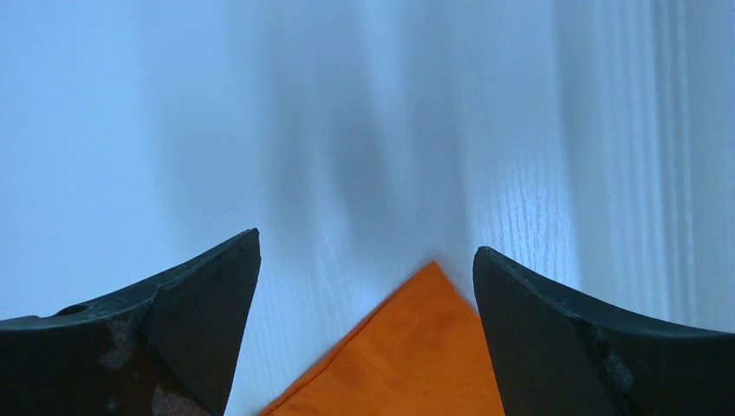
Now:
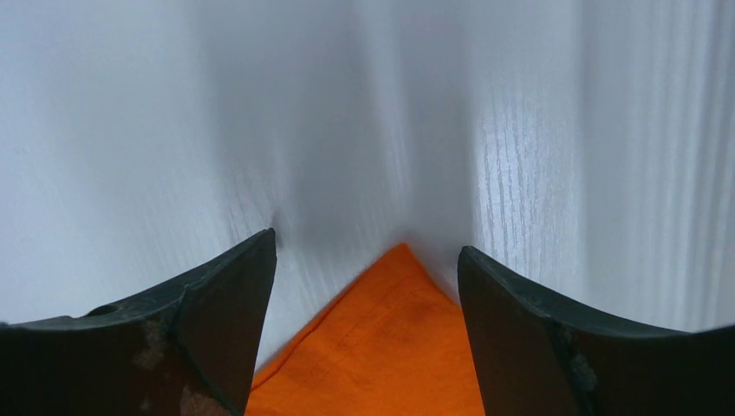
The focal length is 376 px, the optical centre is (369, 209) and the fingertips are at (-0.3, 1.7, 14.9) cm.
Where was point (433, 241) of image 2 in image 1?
[457, 260]
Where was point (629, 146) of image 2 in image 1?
[608, 192]
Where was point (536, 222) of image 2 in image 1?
[539, 249]
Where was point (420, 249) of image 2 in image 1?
[448, 267]
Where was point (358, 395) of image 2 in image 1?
[390, 397]
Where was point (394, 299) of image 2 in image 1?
[425, 309]
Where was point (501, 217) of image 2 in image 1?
[510, 244]
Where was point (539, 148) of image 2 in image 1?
[538, 192]
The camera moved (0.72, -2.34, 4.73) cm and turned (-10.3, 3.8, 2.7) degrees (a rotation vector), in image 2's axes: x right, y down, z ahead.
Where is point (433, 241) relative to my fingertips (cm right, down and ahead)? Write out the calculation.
In image 1: (457, 260)
Lens distortion: small
Without the rotation = (457, 260) rotated by (10.3, -3.8, -2.7) degrees = (431, 188)
Shift in y = 188 - 241 = -53 px
Pixels from centre = 188 - 209 = -21 px
Depth = (focal length * move down - pixels from centre * move ahead) / shift = (376 * (-2.34) - (-21) * 4.73) / (-53) = (-879.84 - (-99.33)) / (-53) = -780.51 / (-53) = 14.7 cm
Right of the camera = (x - centre x) * depth / focal length = (433 - 369) * 14.7 / 376 = 2.5 cm
Down from the camera = (y - centre y) * depth / focal length = (241 - 209) * 14.7 / 376 = 1.3 cm
From the fingertips = (right, down, depth) - fingertips = (2.5, 1.3, 14.7) - (-0.3, 1.7, 14.9) = (2.8, -0.4, -0.2) cm
Would closing now pinch that exact spot? maybe
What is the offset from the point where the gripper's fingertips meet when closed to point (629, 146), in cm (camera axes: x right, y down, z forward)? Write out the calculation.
In image 1: (608, 192)
Lens distortion: small
Without the rotation = (608, 192) rotated by (10.3, -3.8, -2.7) degrees = (577, 114)
Shift in x = 577 - 629 = -52 px
Pixels from centre = 577 - 369 = 208 px
Depth = (focal length * move right - pixels from centre * move ahead) / shift = (376 * 0.72 - 208 * 4.73) / (-52) = (270.72 - 983.84) / (-52) = -713.12 / (-52) = 13.7 cm
Right of the camera = (x - centre x) * depth / focal length = (629 - 369) * 13.7 / 376 = 9.5 cm
Down from the camera = (y - centre y) * depth / focal length = (146 - 209) * 13.7 / 376 = -2.3 cm
From the fingertips = (right, down, depth) - fingertips = (9.5, -2.3, 13.7) - (-0.3, 1.7, 14.9) = (9.8, -4.0, -1.2) cm
Would closing now pinch that exact spot? no
